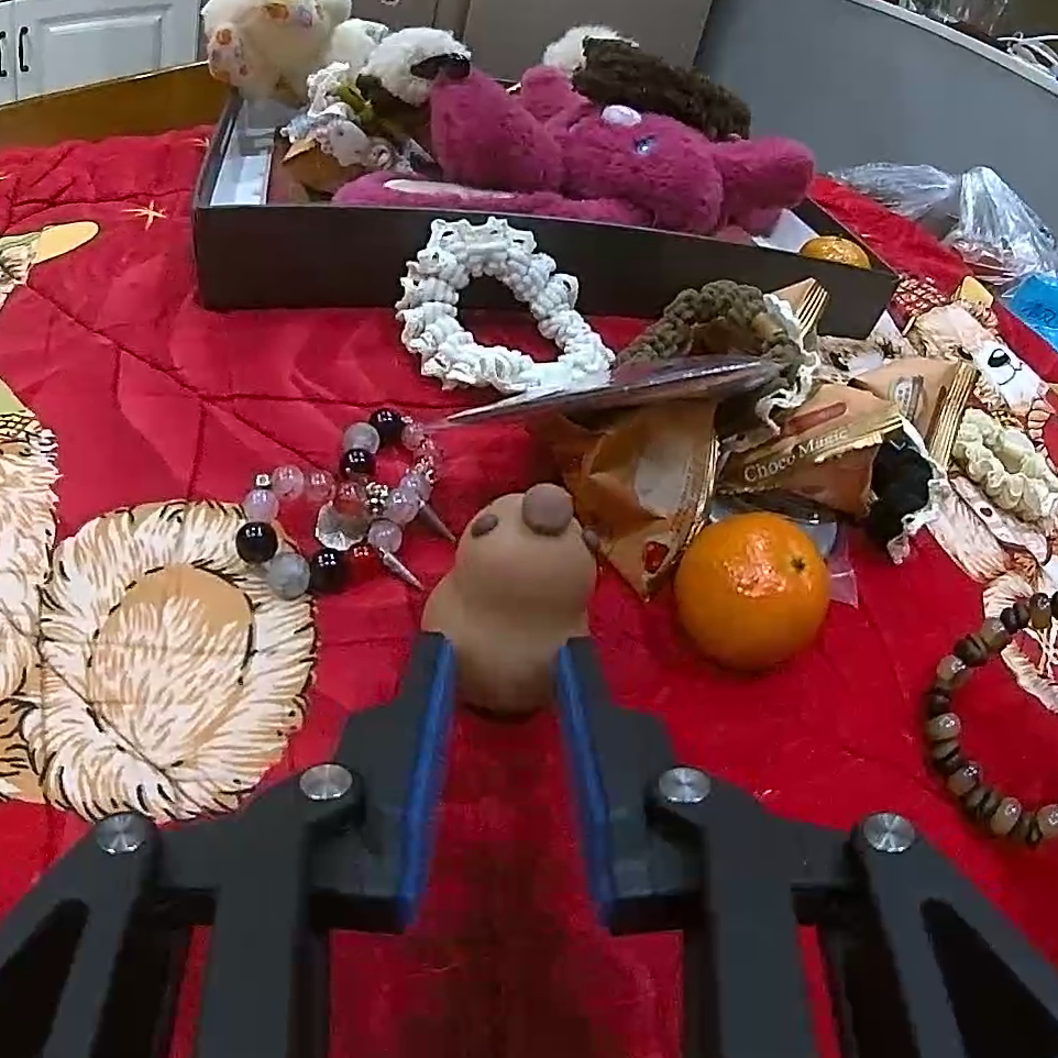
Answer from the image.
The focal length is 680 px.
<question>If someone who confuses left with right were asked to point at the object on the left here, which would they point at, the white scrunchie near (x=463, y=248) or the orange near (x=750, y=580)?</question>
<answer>the orange</answer>
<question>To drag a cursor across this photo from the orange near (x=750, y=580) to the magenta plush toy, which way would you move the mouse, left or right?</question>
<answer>left</answer>
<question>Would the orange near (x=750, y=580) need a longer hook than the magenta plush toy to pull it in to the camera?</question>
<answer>no</answer>
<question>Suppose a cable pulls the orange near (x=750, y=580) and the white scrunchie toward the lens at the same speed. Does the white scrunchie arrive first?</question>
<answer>no</answer>
